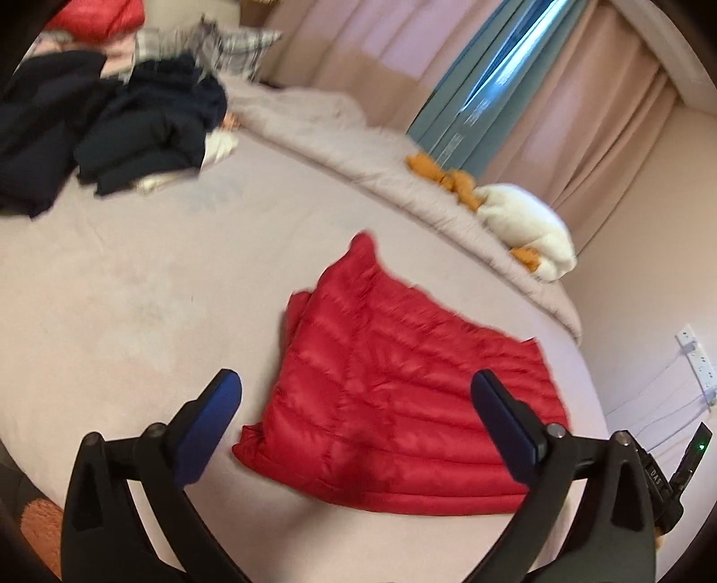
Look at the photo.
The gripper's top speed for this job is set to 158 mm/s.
[request] What's the length of the vector from the point @ (x=403, y=404) to the bed @ (x=135, y=292)? Use a full sentence.
[reply] Taking depth into account, the point @ (x=403, y=404) and the bed @ (x=135, y=292) are 281 mm apart.
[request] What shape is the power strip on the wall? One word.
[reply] Rectangular
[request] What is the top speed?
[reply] The top speed is 158 mm/s.
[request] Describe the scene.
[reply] A folded red quilted garment lies on a pale bed, with two black gripper fingers in the foreground. Dark clothes are piled at the left, and a white and orange plush toy rests near the far edge. Pink and blue-green curtains hang behind the bed, and a white power strip is on the wall at the right.
[request] Estimate the distance that separates the surface at (x=484, y=353) and the surface at (x=487, y=231). Use a full sentence.
[reply] The actual distance between the surface at (x=484, y=353) and the surface at (x=487, y=231) is close to 644 mm.
[request] Distance from camera: which is greater, the surface at (x=274, y=489) or the bed @ (x=135, y=292)? Use a full sentence.
[reply] When the surface at (x=274, y=489) and the bed @ (x=135, y=292) are compared by camera distance, the farther is the bed @ (x=135, y=292).
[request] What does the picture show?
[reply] A gripper is held over a bed with a red quilted garment on it, near some dark clothes and a plush toy.
